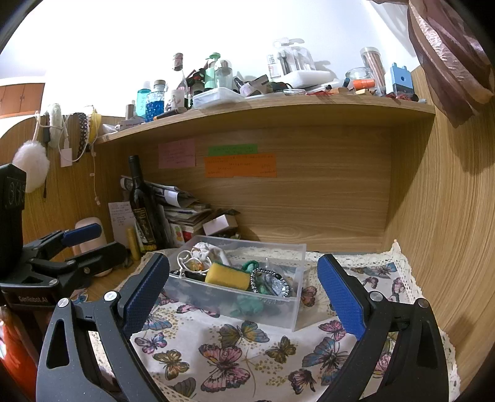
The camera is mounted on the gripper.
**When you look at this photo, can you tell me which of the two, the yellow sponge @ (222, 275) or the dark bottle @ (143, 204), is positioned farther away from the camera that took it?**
dark bottle

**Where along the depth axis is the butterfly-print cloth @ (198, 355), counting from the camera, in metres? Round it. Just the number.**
0.21

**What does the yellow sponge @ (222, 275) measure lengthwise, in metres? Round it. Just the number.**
0.07

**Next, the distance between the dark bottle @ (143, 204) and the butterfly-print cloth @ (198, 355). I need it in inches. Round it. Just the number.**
14

